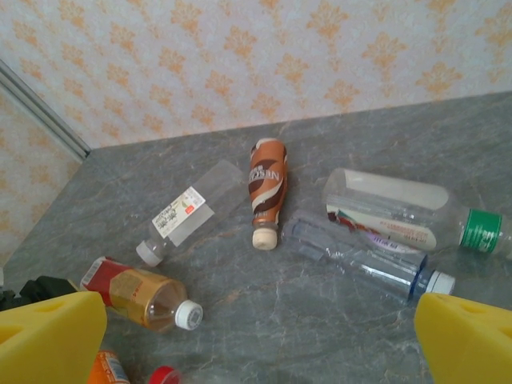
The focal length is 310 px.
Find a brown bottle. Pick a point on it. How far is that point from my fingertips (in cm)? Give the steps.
Where the fingertips would meet: pixel (260, 307), depth ≈ 9.3 cm
Brown bottle: pixel (268, 187), depth ≈ 43.1 cm
Forward = object depth − fingertip depth = 43.1 − 9.3 = 33.8 cm
Right of the fingertips ≈ 1.2 cm
Down from the fingertips ≈ -3.8 cm
Total distance = √(forward² + right² + down²) = √(33.8² + 1.2² + (-3.8)²) = 34.0 cm
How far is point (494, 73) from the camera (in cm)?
43.8
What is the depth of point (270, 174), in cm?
43.9
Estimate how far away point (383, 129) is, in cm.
49.1
